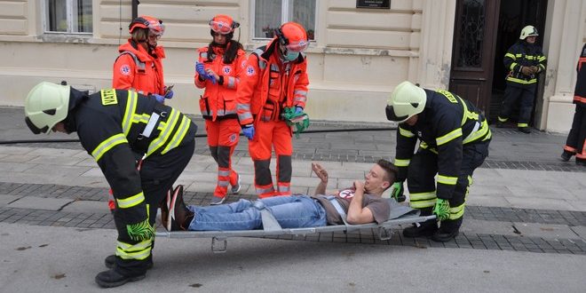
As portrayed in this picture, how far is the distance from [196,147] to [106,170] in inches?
198

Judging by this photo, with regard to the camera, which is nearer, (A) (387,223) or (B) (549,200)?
(A) (387,223)

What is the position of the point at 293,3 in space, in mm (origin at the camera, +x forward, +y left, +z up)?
(11508, -9, 2780)

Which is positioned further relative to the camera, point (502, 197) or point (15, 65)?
point (15, 65)

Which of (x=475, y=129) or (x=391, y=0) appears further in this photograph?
(x=391, y=0)

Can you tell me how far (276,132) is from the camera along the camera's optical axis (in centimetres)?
556

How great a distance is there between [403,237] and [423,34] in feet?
21.1

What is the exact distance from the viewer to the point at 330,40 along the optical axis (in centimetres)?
1097

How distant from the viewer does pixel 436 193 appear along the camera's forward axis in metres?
4.81

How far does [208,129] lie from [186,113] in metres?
5.23

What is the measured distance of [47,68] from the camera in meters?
11.6

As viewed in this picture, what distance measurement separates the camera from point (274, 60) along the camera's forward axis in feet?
17.7

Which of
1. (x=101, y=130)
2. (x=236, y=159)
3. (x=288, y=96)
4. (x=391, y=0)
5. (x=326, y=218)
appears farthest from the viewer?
(x=391, y=0)

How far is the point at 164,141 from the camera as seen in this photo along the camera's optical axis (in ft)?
12.9

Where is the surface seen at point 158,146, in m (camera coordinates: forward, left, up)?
(3.93, 0.90, 0.00)

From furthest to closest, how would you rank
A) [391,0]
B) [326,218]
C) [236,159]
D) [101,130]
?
[391,0] → [236,159] → [326,218] → [101,130]

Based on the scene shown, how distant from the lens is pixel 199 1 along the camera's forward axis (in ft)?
36.2

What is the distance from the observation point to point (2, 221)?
17.1 feet

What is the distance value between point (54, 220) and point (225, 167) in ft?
5.51

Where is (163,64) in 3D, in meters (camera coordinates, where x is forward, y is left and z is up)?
(11.26, 2.47, 1.57)

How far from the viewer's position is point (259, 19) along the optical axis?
11516mm

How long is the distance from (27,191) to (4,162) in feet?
4.98

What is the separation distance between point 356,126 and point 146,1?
4584mm
